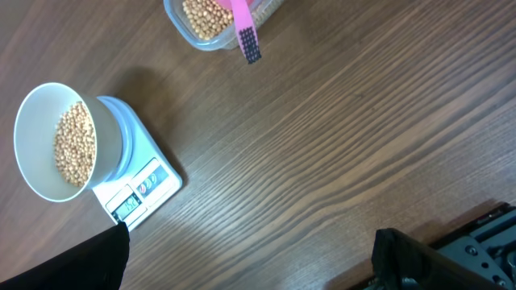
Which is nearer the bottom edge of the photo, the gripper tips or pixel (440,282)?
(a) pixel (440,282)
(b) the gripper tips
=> (a) pixel (440,282)
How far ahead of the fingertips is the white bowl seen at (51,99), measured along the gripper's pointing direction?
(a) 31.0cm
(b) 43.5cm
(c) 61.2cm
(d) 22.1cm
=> (a) 31.0cm
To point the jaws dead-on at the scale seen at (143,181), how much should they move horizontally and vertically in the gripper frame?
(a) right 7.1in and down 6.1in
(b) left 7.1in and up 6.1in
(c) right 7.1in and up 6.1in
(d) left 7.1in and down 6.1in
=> (d) left 7.1in and down 6.1in
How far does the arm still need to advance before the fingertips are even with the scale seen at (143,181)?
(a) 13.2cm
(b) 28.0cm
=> (b) 28.0cm
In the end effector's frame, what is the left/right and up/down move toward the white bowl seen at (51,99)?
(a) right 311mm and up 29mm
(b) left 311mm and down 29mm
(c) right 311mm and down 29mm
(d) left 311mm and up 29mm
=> (b) left 311mm and down 29mm
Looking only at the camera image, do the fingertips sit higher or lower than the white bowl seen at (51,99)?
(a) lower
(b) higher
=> (a) lower
